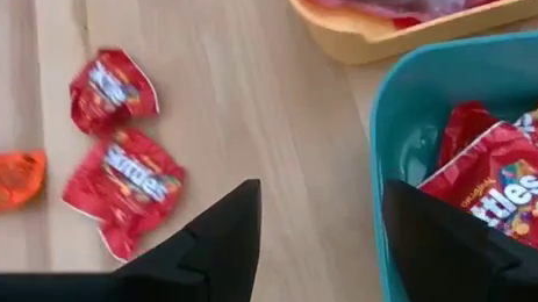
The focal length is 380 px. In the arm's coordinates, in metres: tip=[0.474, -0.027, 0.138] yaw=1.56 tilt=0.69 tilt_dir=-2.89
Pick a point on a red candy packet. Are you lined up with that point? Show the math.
Red candy packet: at (112, 90)
Where the gripper would land if lowered vertically: (348, 219)
Offset right in the picture: about -0.161 m
Offset up in the picture: about 0.088 m
Picture right, in the arm's axes = (cos(yaw), sin(yaw)) = (cos(1.56), sin(1.56)) = (0.011, 1.000)
Picture up, in the arm's axes = (-sin(yaw), cos(yaw)) = (-1.000, 0.011)
Move = offset right * picture right + offset up * picture up = -0.161 * (0.011, 1.000) + 0.088 * (-1.000, 0.011) = (-0.090, -0.160) m
Goal = tip + move = (0.474, -0.027) + (-0.090, -0.160) = (0.384, -0.187) m
Distance to move = sqrt((-0.090)^2 + (-0.160)^2) = 0.184 m
Lined up (within 0.02 m)? 0.184 >= 0.02, so no
